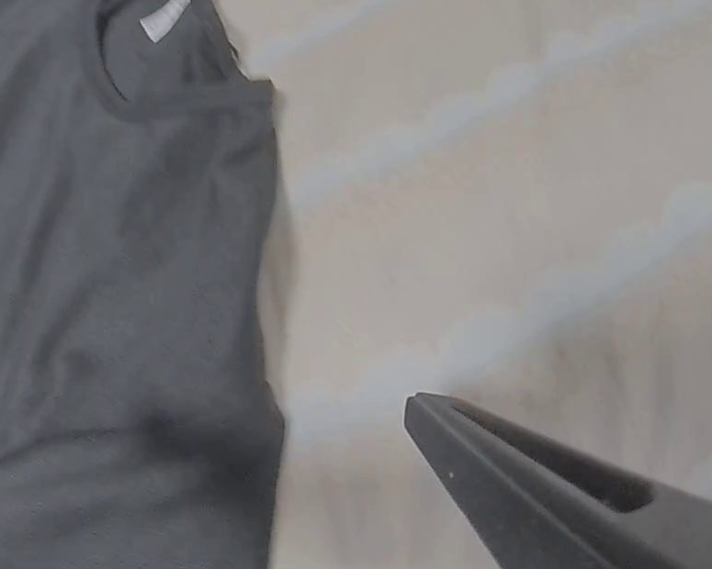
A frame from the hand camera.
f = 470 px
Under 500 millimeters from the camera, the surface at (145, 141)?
Yes
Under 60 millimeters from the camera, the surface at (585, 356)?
No
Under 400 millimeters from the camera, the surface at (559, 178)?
Yes
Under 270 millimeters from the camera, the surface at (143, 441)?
Yes
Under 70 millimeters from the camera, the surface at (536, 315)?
No
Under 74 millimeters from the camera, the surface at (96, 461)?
No
